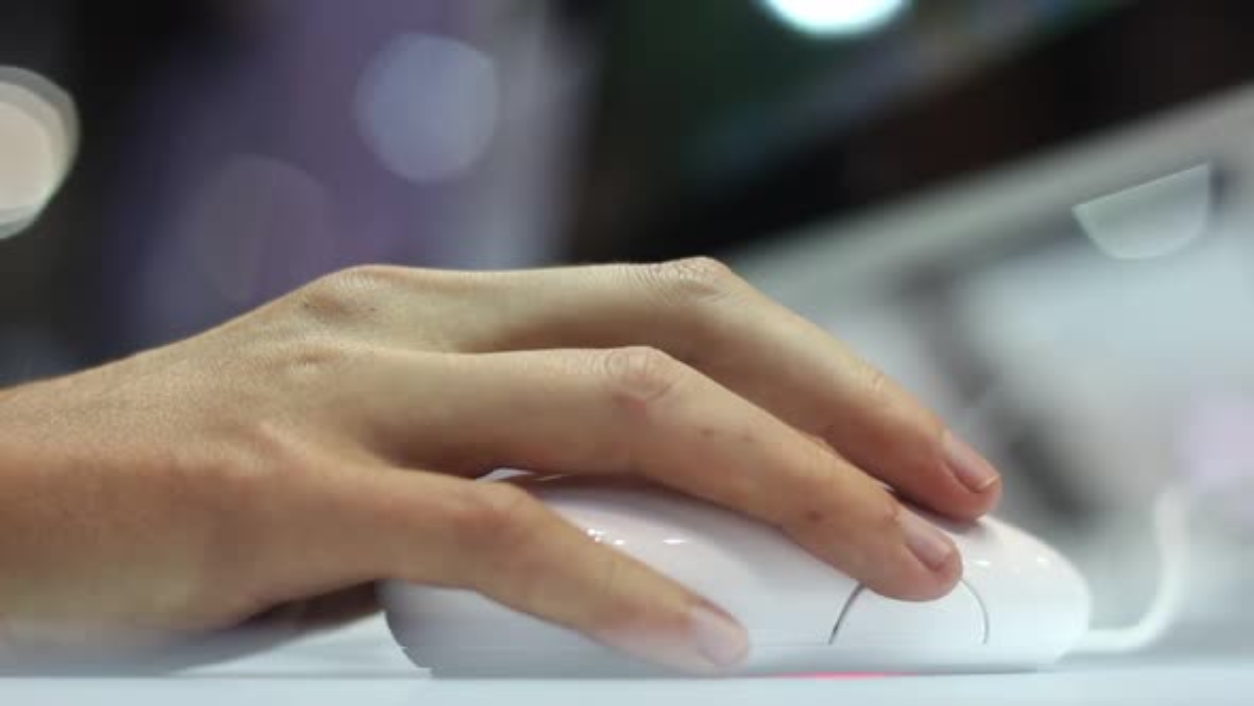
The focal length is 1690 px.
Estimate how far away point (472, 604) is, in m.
0.26
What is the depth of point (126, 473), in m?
0.27
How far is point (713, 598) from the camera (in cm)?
25.6
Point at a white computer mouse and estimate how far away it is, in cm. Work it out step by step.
Position in the image: (764, 600)
Endpoints: (381, 594), (1089, 607)
Size in pixels = √((1089 - 381)² + (607 - 594)²) = 708 px
Actual size ≈ 11.0 cm
Depth = focal length · actual size / size in pixels = 1690 · 11.0 / 708 = 26.3 cm
